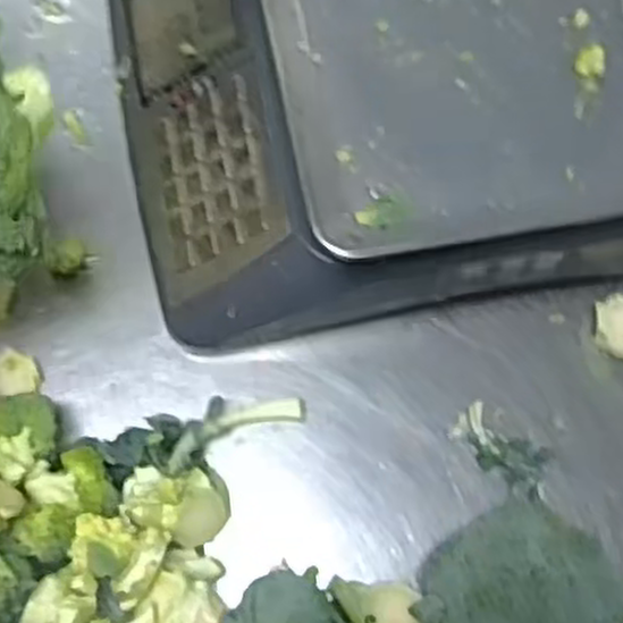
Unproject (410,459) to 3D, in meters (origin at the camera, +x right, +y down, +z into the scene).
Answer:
(0.065, 0.098, 0.592)

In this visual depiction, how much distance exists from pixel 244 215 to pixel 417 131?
0.370 ft

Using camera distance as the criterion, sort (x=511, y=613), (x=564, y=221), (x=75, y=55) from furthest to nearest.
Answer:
1. (x=75, y=55)
2. (x=564, y=221)
3. (x=511, y=613)

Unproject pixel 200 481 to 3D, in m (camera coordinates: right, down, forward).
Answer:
(-0.069, 0.105, 0.547)

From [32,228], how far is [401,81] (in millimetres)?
232

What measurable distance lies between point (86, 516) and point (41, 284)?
186mm

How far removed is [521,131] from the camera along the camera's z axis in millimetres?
561

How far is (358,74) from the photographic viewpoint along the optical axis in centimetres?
56.4

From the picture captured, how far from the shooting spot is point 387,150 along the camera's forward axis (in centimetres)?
55.1

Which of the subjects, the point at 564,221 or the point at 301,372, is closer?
the point at 564,221

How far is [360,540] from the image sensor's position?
0.59 meters

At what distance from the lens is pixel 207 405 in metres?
0.60

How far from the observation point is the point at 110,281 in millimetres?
631

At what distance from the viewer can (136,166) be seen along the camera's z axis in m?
0.64

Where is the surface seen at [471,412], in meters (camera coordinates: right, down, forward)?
(0.105, 0.068, 0.601)

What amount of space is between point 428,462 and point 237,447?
0.416 ft

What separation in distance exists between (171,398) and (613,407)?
0.30 metres

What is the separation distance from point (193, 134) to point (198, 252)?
7.8 cm

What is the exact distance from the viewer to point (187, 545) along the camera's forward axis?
0.54m

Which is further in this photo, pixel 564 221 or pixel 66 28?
pixel 66 28

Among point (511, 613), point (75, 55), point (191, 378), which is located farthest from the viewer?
point (75, 55)

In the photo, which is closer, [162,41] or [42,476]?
[42,476]

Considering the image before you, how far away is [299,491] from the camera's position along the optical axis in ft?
1.96
